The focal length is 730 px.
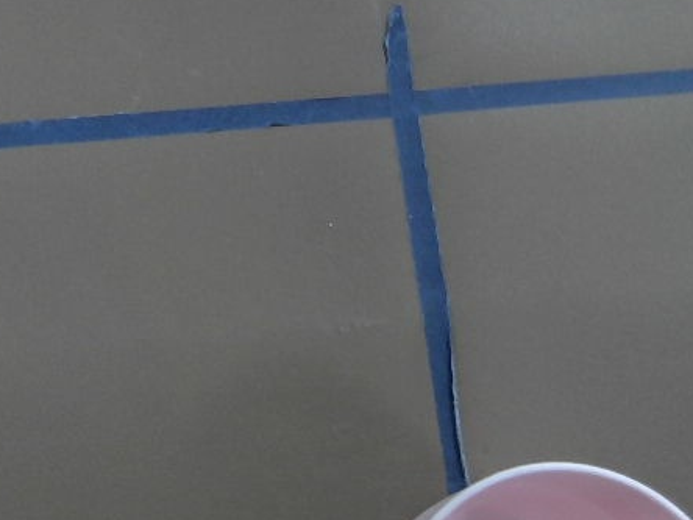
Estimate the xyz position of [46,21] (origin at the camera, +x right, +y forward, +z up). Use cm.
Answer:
(-11.5, 27.7, 9.1)

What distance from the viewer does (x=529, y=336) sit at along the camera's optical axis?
0.828 ft

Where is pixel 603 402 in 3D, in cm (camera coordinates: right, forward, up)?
(8.7, 24.8, -4.8)

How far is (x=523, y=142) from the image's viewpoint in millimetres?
273

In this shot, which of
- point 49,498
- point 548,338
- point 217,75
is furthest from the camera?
point 217,75

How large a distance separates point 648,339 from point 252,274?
140 millimetres

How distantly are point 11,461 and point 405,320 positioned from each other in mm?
138

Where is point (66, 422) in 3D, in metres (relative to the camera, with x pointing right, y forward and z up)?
(-0.092, 0.236, -0.054)

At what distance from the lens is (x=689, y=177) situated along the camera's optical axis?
0.273 meters

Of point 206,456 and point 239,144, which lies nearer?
point 206,456

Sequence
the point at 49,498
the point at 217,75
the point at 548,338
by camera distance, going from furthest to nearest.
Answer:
the point at 217,75 → the point at 548,338 → the point at 49,498

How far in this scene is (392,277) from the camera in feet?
0.838

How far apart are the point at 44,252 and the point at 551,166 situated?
18.5cm

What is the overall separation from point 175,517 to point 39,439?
0.052 meters

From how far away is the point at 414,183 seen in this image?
0.265 metres

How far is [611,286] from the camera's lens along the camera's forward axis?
0.851 feet

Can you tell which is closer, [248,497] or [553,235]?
[248,497]

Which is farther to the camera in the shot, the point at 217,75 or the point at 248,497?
the point at 217,75

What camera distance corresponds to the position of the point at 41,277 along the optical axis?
0.816 ft

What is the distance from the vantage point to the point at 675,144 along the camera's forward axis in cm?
27.7

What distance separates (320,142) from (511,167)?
7.1 cm

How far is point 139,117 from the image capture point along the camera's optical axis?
0.266 metres

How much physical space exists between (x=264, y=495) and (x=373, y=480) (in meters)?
0.036
